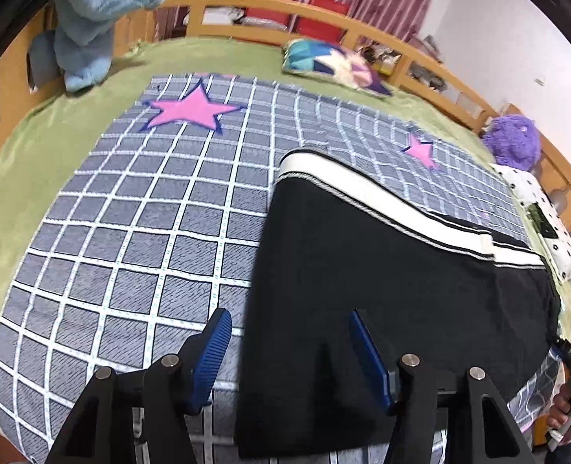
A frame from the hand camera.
From the camera, how far is the blanket at (x=138, y=230) (inches)? -> 7.4 in
Which of the two, the spot at (x=151, y=238) or the spot at (x=371, y=198), is further from the camera? -> The spot at (x=371, y=198)
The spot at (x=139, y=359) — depth (inches)? -> 4.9 in
Estimate the distance between the camera and the spot at (x=287, y=301). (in inches) -> 6.1 in
How far is the spot at (x=106, y=113) from me, looking through this camera (inches)? -> 12.0 in
So how far away from us is the spot at (x=321, y=72) in this picture (inches)? -> 23.8 in
